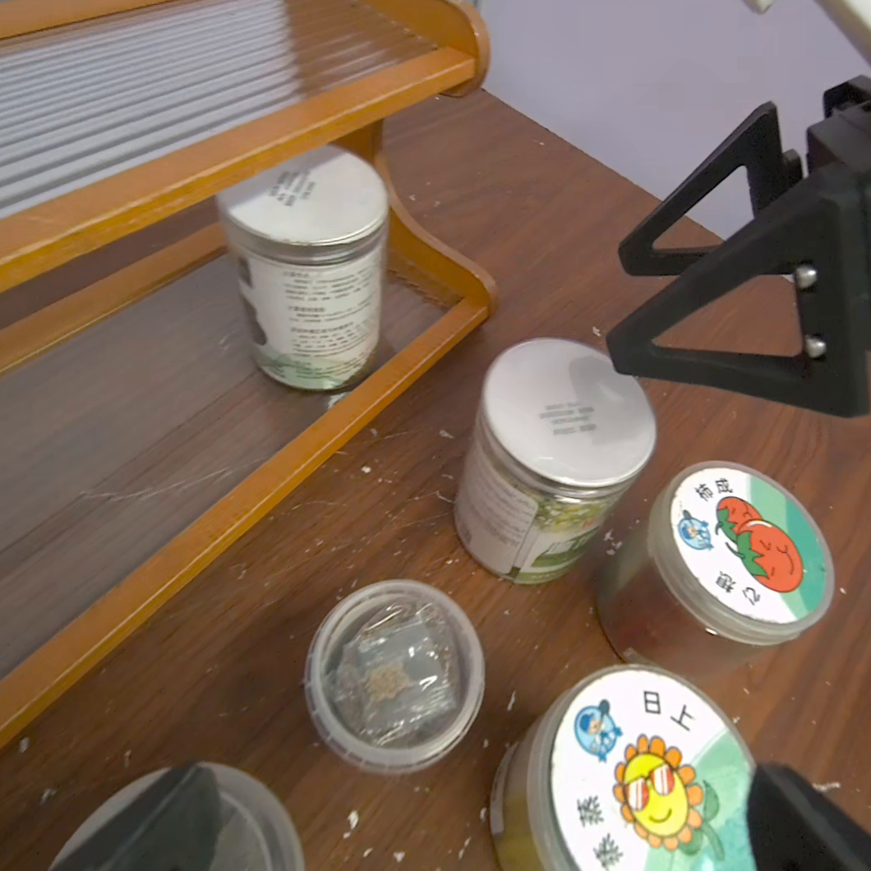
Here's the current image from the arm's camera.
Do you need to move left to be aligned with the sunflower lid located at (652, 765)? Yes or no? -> No.
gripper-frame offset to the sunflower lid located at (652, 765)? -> Right: 0.062 m, then down: 0.089 m, then forward: 0.066 m.
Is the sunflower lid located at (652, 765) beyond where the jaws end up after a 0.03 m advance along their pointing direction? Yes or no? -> Yes.
